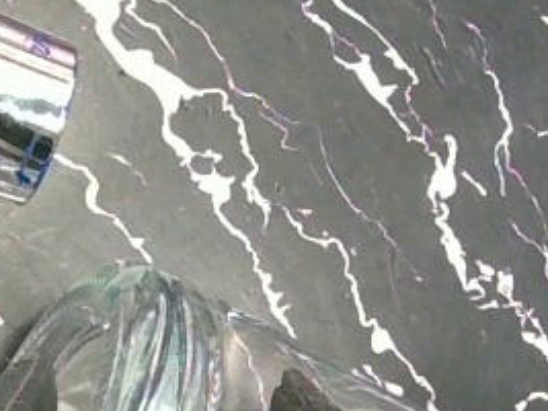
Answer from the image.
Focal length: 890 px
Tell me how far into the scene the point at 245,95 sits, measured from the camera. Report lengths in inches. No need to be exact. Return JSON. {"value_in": 10}
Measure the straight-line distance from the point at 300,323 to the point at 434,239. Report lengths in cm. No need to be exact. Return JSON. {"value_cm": 6}
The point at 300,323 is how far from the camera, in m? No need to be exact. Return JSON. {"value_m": 0.26}
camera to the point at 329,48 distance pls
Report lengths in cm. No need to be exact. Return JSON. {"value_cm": 28}
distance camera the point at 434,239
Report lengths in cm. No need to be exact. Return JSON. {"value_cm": 29}
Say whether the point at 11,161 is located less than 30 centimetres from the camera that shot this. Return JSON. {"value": true}
